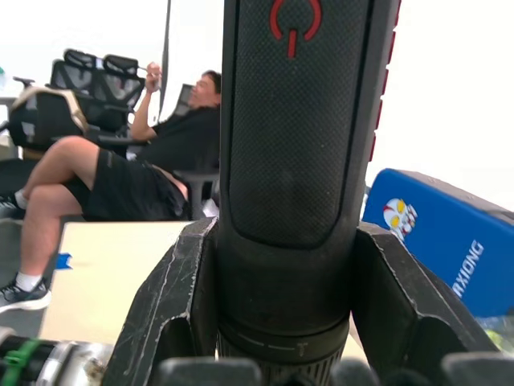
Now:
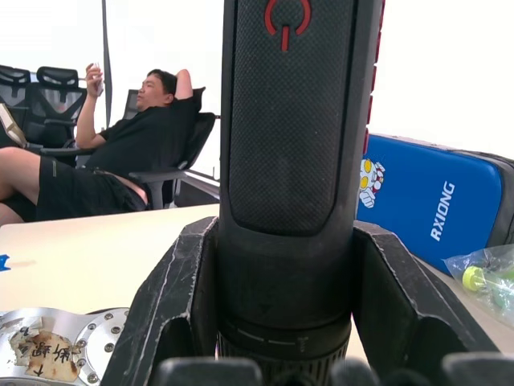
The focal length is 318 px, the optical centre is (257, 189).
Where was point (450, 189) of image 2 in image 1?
[478, 249]
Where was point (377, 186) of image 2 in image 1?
[408, 229]
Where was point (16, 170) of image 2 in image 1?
[77, 158]
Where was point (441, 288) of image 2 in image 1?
on the gripper
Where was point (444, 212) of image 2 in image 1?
[469, 271]
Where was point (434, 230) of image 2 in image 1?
[456, 284]
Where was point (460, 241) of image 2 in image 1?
[480, 302]
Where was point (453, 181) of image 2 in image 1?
[482, 241]
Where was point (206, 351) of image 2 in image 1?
on the gripper
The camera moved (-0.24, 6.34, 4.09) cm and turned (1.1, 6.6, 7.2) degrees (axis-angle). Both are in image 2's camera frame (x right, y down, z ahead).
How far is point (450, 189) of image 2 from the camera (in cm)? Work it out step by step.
Same point in image 1: (478, 249)
Lens distortion: small
Without the rotation = (478, 249) rotated by (-1.1, -6.6, -7.2) degrees = (434, 227)
Disparity in y = 227 - 189 = 38 px
Pixels from centre = 227 - 189 = 38 px
Depth = (focal length * move down - pixels from centre * move ahead) / disparity = (318 * 6.34 - 38 * 4.09) / 38 = (2016.12 - 155.42) / 38 = 1860.7 / 38 = 49.0 cm
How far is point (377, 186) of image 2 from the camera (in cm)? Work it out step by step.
Same point in image 1: (408, 229)
Lens distortion: small
Without the rotation = (408, 229) rotated by (-1.1, -6.6, -7.2) degrees = (370, 217)
Disparity in y = 217 - 186 = 31 px
Pixels from centre = 217 - 189 = 28 px
Depth = (focal length * move down - pixels from centre * move ahead) / disparity = (318 * 6.34 - 28 * 4.09) / 31 = (2016.12 - 114.52) / 31 = 1901.6 / 31 = 61.3 cm
